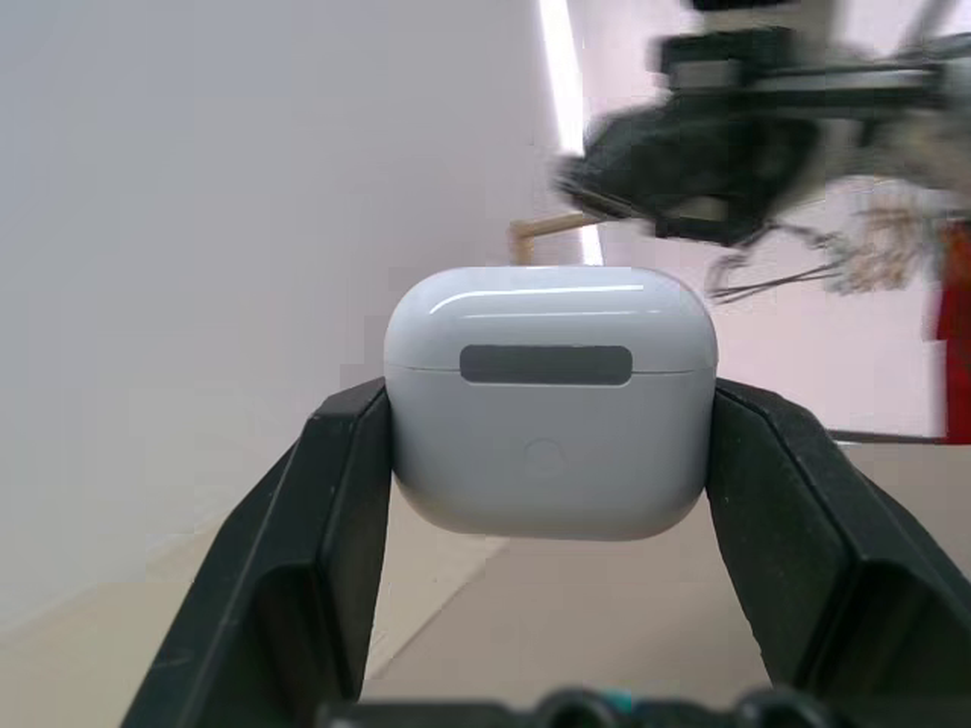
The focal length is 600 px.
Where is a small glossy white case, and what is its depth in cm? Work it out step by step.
Pixel: (551, 390)
Opposite edges: (392, 403), (710, 403)
Apparent span = 710 - 392 = 318 px
True span ≈ 4.7 cm
Distance = focal length · true span / apparent span = 600 · 4.7 / 318 = 8.9 cm
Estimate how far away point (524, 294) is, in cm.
8.6
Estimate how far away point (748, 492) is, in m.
0.08
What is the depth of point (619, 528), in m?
0.09
